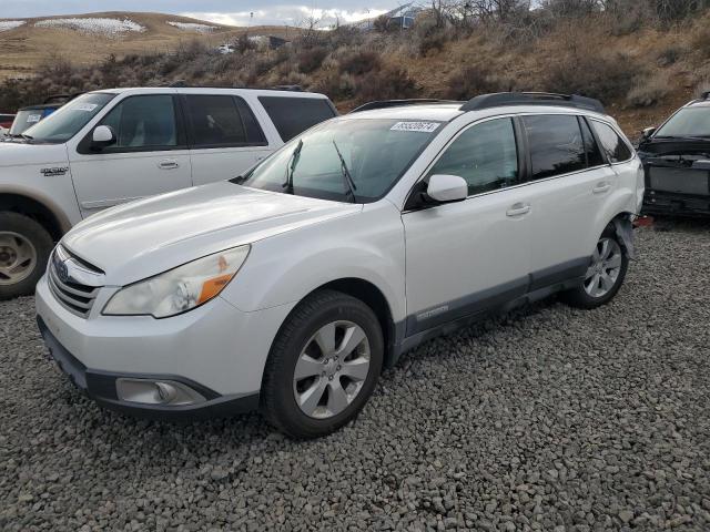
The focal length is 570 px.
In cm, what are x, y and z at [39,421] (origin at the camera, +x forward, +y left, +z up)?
(315, 174, -86)

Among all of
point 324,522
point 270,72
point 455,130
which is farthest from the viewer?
point 270,72

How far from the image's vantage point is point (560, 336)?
13.9 feet

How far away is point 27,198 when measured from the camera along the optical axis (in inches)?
199

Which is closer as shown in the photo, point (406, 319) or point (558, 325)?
point (406, 319)

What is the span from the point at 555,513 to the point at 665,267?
4225 millimetres

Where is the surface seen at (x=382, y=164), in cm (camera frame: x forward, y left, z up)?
(349, -17, 62)

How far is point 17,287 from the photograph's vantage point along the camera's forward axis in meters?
5.05

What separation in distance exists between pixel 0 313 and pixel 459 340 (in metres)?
3.78

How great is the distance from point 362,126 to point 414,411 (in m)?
1.95

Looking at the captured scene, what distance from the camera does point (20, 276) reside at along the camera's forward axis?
16.7 ft

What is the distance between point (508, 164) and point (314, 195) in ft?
4.55

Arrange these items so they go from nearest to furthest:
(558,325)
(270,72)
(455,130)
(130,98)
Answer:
(455,130), (558,325), (130,98), (270,72)

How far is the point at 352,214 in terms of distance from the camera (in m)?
3.05

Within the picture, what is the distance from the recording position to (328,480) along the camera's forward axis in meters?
2.70

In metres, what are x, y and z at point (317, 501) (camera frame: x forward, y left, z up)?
(2.56, 0.17, -1.06)

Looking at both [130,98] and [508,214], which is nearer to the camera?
[508,214]

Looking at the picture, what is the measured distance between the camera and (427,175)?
334 centimetres

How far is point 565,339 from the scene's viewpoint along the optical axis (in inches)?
165

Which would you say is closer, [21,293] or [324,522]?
[324,522]

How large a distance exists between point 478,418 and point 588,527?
2.83 feet

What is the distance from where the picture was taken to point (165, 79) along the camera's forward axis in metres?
33.5

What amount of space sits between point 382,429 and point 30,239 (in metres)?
3.73
